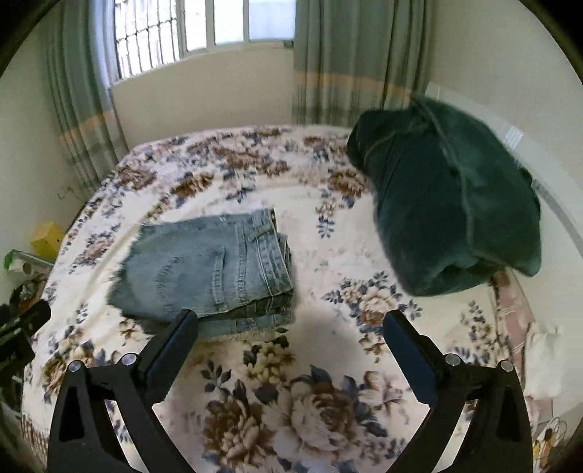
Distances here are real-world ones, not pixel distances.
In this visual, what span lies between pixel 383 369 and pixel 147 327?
47.3cm

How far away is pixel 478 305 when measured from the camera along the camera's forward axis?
0.475 metres

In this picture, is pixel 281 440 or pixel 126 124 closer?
pixel 281 440

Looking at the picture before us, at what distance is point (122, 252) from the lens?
55.0cm

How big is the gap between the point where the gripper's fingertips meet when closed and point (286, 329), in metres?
0.349

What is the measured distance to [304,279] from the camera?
20.98 inches

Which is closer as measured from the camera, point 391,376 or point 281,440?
point 281,440

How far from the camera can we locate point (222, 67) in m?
0.985

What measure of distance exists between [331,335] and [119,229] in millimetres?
745

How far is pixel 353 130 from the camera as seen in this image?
2.571ft

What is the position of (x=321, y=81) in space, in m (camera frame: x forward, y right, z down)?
(1.033, 0.185, -0.968)

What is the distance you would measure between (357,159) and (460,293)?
23.22 inches

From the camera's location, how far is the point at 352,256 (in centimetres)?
57.9

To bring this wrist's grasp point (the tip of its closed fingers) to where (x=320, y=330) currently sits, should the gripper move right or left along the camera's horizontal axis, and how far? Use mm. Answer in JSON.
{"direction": "right", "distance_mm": 63}

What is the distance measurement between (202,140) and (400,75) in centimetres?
126.2

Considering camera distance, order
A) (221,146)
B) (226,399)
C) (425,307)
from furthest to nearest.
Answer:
(221,146) → (425,307) → (226,399)

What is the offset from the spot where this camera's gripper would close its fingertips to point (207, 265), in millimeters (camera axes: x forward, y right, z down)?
(225, -137, -7)

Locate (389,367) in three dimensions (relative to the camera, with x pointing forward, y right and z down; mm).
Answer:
(391, 209, 253)

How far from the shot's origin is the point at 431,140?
50.5cm

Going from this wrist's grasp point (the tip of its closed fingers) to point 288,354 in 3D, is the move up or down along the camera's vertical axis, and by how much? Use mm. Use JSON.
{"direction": "down", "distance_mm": 179}

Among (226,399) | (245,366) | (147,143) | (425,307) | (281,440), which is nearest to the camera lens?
(281,440)

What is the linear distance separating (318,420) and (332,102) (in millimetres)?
1500

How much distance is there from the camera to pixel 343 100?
3.763 ft

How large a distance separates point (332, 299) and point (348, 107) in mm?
1233

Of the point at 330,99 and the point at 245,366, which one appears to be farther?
the point at 330,99

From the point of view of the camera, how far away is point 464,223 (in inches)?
14.48

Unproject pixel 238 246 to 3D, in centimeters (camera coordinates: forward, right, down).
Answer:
(36.9, -8.6, -0.1)
